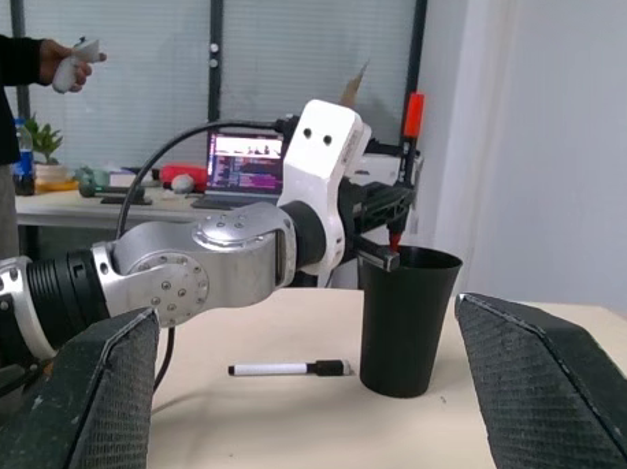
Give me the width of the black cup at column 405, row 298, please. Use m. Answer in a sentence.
The black cup at column 405, row 298 is approximately 0.060 m in width.
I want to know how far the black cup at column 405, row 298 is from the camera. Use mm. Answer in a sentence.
From the lens, the black cup at column 405, row 298 is about 406 mm away.
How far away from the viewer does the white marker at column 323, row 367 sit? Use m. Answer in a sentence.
From the lens, the white marker at column 323, row 367 is about 0.474 m away.
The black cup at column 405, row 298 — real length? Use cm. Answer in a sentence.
Judging from the image, the black cup at column 405, row 298 is about 12.7 cm long.
